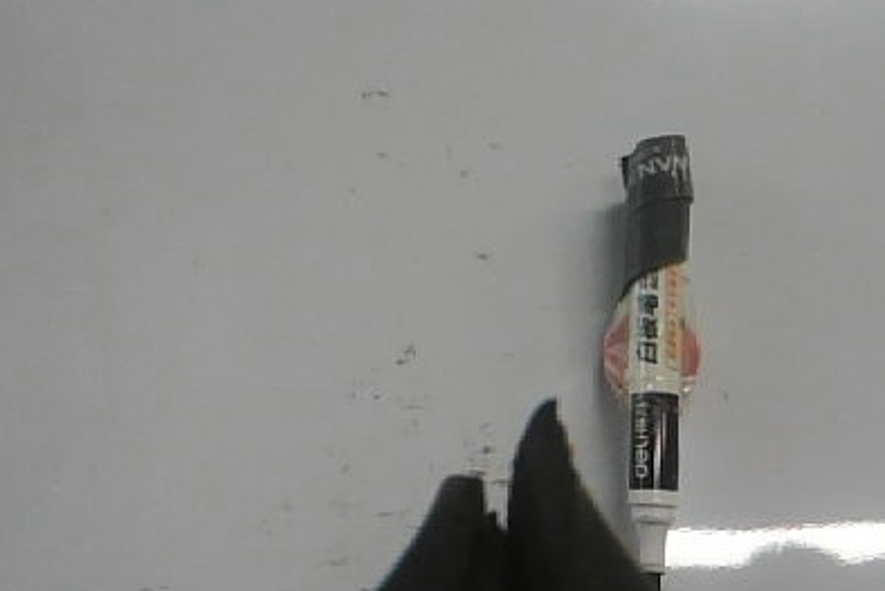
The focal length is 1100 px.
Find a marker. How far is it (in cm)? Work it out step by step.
Position in the image: (652, 344)
Opposite edges: (605, 360), (697, 360)
Span in the image = 697 − 605 = 92 px
True span ≈ 2.8 cm
Distance from the camera = focal length × true span ÷ span in the image = 1100 × 2.8 ÷ 92 = 33.5 cm
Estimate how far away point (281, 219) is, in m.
0.369
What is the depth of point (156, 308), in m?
0.363
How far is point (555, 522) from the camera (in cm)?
10.3
